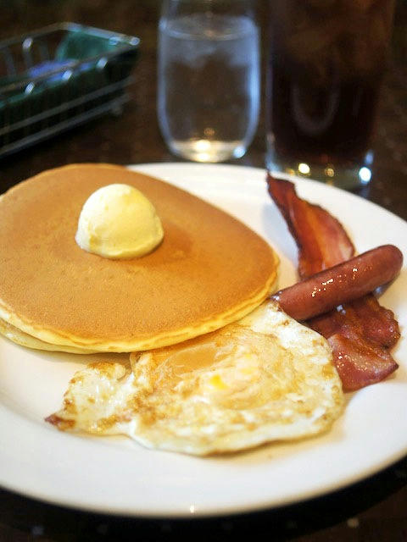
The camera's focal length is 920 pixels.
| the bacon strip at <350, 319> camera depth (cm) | 44.5 |
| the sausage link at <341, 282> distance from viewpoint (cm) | 44.5 |
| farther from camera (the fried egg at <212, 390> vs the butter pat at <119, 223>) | butter pat |
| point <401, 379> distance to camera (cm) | 40.0 |
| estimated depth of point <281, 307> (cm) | 44.3 |
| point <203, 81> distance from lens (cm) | 61.6 |
